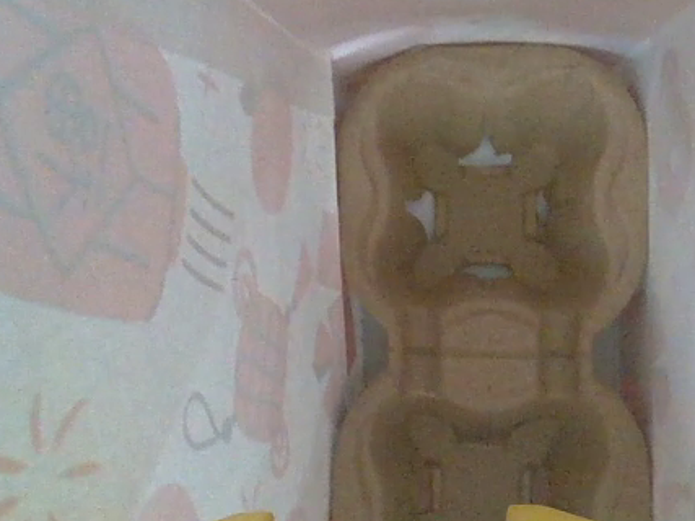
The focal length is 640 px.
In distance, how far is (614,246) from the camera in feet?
0.672

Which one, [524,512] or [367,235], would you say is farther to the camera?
[367,235]

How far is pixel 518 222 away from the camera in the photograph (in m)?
0.247

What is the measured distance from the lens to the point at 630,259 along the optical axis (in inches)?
7.94

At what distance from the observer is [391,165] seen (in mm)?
227

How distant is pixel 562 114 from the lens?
22.1 centimetres

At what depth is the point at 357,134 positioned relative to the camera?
0.219 meters

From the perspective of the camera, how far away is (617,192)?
20.8 cm

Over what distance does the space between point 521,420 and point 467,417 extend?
0.026 metres

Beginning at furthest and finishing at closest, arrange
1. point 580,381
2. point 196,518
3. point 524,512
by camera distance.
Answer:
point 580,381, point 196,518, point 524,512

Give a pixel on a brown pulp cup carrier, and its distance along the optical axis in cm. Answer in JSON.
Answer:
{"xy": [489, 398], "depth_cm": 20.7}

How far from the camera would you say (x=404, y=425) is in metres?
0.223

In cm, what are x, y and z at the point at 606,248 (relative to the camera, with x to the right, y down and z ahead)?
(8.6, -0.4, 20.6)

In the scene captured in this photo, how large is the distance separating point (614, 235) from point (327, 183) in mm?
96

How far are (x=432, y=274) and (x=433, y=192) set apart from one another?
0.034 meters

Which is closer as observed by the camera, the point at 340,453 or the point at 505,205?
the point at 340,453

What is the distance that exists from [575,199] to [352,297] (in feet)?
0.282

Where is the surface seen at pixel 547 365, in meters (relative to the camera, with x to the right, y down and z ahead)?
(0.066, 0.035, 0.205)
